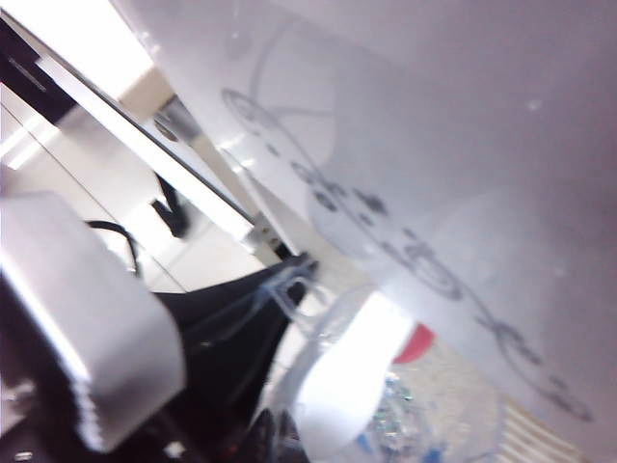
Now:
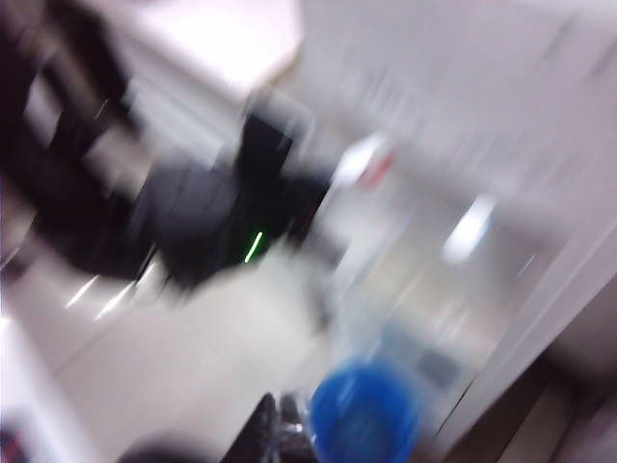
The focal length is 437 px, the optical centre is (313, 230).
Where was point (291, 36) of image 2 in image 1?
out of view
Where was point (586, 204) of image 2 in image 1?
out of view
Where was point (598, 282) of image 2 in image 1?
out of view
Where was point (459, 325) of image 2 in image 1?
out of view
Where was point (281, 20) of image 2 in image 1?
out of view
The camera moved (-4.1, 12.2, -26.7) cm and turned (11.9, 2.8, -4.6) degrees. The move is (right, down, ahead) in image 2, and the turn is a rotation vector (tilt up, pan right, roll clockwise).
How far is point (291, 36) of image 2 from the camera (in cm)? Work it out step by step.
Same point in image 1: out of view, so can't triangulate
Estimated depth ~ 54.7 cm
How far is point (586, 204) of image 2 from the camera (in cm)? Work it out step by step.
Same point in image 1: out of view, so can't triangulate
Estimated depth ~ 27.3 cm
